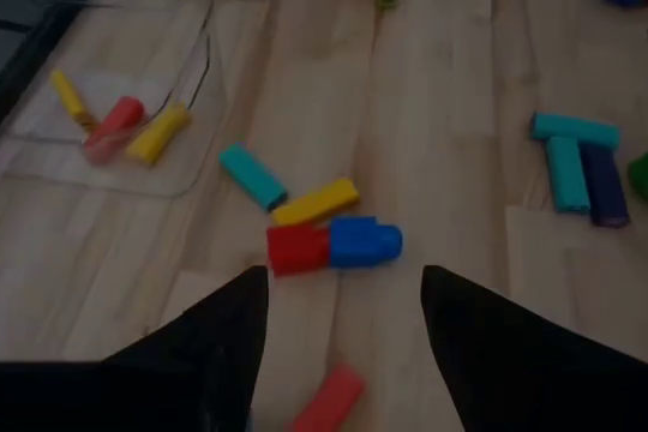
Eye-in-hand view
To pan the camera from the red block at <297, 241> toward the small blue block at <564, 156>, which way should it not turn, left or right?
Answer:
left
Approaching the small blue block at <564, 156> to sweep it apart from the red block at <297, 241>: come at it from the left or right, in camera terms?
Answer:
left
